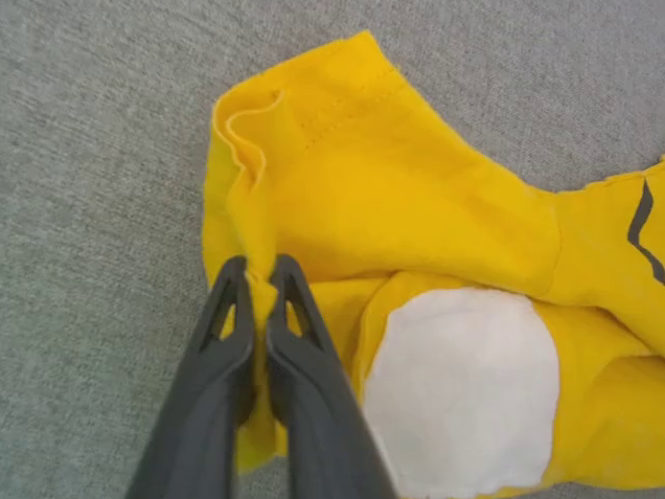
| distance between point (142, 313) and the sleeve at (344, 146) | 6.6 cm |
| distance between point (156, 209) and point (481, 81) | 11.6 cm |
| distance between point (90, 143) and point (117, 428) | 6.6 cm |
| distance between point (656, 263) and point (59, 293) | 20.2 cm |
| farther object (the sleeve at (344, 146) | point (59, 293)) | the sleeve at (344, 146) |
